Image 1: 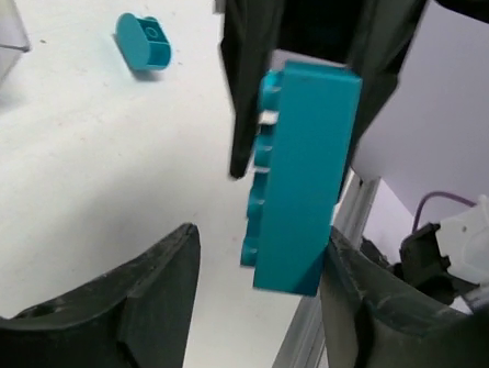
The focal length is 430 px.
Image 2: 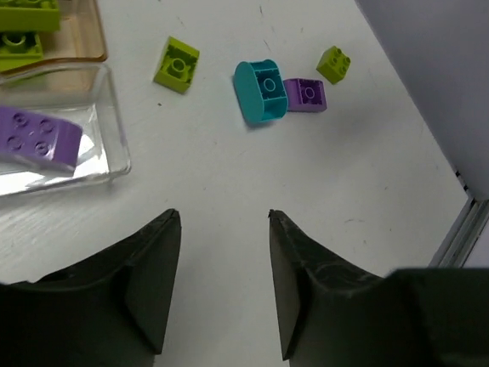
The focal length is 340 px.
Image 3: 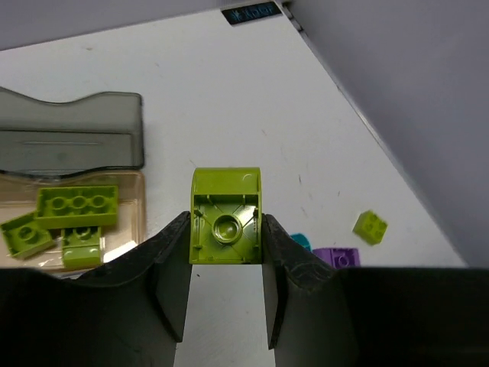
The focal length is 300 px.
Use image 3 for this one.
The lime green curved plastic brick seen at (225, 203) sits 0.145 meters from the camera.
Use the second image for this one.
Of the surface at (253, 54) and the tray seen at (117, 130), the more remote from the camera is the surface at (253, 54).
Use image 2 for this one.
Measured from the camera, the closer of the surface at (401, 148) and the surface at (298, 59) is the surface at (298, 59).
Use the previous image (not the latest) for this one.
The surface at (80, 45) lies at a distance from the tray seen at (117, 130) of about 0.108 meters.
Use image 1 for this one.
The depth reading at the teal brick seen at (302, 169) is 0.113 meters.
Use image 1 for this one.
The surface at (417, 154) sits 0.741 meters from the camera.
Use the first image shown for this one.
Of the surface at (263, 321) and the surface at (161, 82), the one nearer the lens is the surface at (263, 321).
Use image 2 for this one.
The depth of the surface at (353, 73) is 0.452 meters.
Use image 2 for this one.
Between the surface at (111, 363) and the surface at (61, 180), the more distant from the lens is the surface at (61, 180).
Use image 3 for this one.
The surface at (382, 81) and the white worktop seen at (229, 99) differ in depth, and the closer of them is the white worktop seen at (229, 99).
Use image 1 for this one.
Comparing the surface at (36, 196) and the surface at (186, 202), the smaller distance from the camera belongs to the surface at (36, 196).
